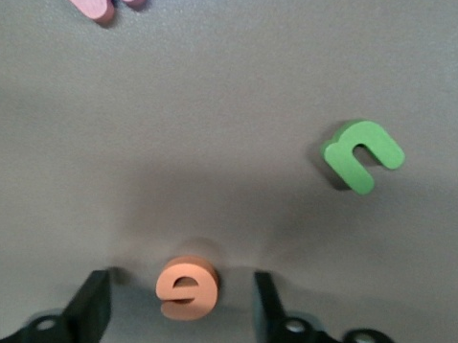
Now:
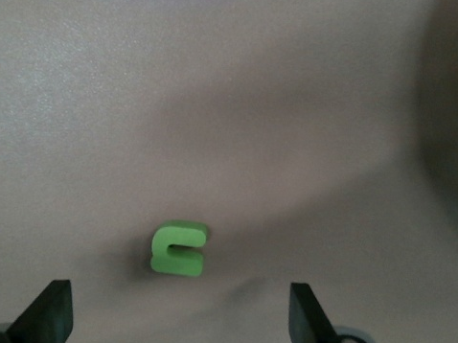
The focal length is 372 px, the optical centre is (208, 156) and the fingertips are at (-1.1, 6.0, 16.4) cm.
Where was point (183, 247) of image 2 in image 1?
[371, 158]
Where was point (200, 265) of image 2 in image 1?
[371, 184]
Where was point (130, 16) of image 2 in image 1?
out of view
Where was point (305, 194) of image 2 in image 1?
out of view
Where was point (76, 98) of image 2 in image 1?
out of view
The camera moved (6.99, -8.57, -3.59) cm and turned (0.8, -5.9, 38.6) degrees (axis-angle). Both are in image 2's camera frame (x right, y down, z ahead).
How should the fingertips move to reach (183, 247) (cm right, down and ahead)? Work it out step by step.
Same point in image 1: (371, 158)
Lens distortion: small
Without the rotation = (371, 158) rotated by (-0.8, 5.9, -38.6) degrees = (381, 43)
Disparity in y = 43 − 247 = -204 px
Pixels from centre = 43 − 156 = -113 px
Depth = (focal length × move down − pixels from centre × move ahead) ÷ disparity = (372 × (-8.57) − (-113) × (-3.59)) ÷ (-204) = (-3188.04 − 405.67) ÷ (-204) = -3593.71 ÷ (-204) = 17.6 cm
Right of the camera = (x − centre x) × depth ÷ focal length = (183 − 208) × 17.6 ÷ 372 = -1.2 cm
Down from the camera = (y − centre y) × depth ÷ focal length = (247 − 156) × 17.6 ÷ 372 = 4.3 cm
From the fingertips = (right, down, depth) − fingertips = (-1.2, 4.3, 17.6) − (-1.1, 6.0, 16.4) = (-0.1, -1.7, 1.2) cm
Between the fingers? maybe
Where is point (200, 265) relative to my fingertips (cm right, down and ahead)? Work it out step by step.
Same point in image 1: (371, 184)
Lens distortion: small
Without the rotation = (371, 184) rotated by (-0.8, 5.9, -38.6) degrees = (398, 64)
Disparity in y = 64 − 265 = -201 px
Pixels from centre = 64 − 156 = -92 px
Depth = (focal length × move down − pixels from centre × move ahead) ÷ disparity = (372 × (-8.57) − (-92) × (-3.59)) ÷ (-201) = (-3188.04 − 330.28) ÷ (-201) = -3518.32 ÷ (-201) = 17.5 cm
Right of the camera = (x − centre x) × depth ÷ focal length = (200 − 208) × 17.5 ÷ 372 = -0.4 cm
Down from the camera = (y − centre y) × depth ÷ focal length = (265 − 156) × 17.5 ÷ 372 = 5.1 cm
From the fingertips = (right, down, depth) − fingertips = (-0.4, 5.1, 17.5) − (-1.1, 6.0, 16.4) = (0.7, -0.9, 1.1) cm
Between the fingers? maybe
